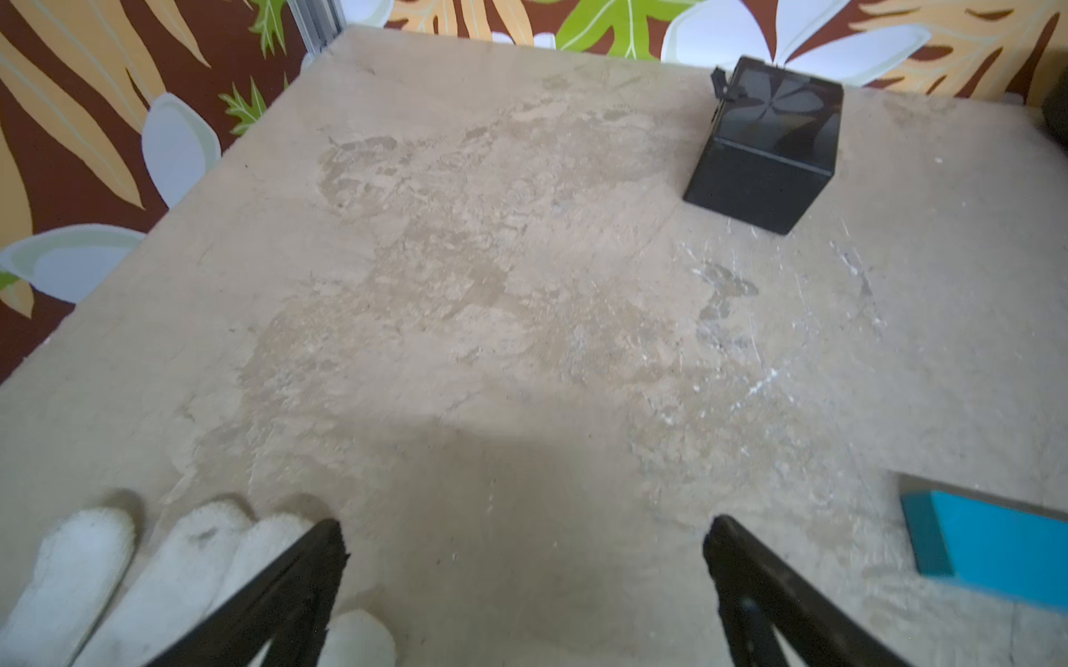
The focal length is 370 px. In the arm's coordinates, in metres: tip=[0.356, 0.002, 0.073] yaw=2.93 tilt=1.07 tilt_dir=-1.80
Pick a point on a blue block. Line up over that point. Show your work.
Blue block: pixel (965, 554)
Going straight down, the gripper lands at: (526, 562)
Offset right in the image ~ 0.164 m
Offset up in the image ~ 0.002 m
Image right, in the arm's axes = (cos(yaw), sin(yaw)) = (cos(2.93), sin(2.93)) = (-0.978, 0.210)
Image up, in the arm's axes = (-sin(yaw), cos(yaw)) = (-0.210, -0.978)
Move = offset right * image right + offset up * image up = 0.164 * (-0.978, 0.210) + 0.002 * (-0.210, -0.978) = (-0.161, 0.032) m
Goal = tip + move = (0.356, 0.002) + (-0.161, 0.032) = (0.195, 0.034) m
Length of the move = sqrt((-0.161)**2 + 0.032**2) = 0.164 m
Already lined up (within 0.02 m)? 0.164 >= 0.02, so no
